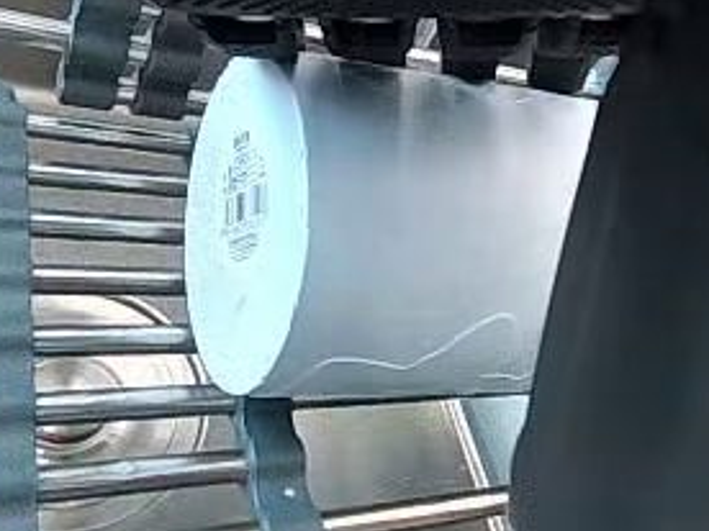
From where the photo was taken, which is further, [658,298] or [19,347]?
[19,347]

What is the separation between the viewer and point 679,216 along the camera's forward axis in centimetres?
4.8

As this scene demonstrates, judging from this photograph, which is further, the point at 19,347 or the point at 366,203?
the point at 19,347

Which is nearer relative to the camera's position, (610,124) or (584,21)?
(610,124)

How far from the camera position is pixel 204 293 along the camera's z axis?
14.2 cm

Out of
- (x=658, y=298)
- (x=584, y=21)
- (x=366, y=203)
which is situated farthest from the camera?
(x=366, y=203)

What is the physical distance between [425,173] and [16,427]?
103mm

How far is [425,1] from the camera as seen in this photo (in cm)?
7.4

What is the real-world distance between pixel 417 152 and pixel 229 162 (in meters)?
0.04

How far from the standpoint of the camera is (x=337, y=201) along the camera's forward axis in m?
0.11

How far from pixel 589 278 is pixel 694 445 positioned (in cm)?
1.4

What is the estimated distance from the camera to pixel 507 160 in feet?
0.35

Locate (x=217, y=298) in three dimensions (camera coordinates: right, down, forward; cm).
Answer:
(-2.4, 0.6, 13.7)

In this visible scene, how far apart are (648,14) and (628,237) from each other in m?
0.02

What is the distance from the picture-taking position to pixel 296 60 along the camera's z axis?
0.11 metres

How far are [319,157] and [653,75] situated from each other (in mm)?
62

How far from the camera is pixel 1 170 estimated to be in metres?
0.19

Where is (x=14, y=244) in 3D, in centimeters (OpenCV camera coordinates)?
(-7.8, -0.5, 18.2)

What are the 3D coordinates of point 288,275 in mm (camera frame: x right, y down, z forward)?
(-9, 1, 112)

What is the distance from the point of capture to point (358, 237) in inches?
4.21

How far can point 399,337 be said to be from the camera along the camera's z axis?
0.11m

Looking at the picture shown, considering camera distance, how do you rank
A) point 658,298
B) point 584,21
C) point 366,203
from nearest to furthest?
point 658,298
point 584,21
point 366,203

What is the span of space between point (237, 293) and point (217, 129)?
0.03 metres
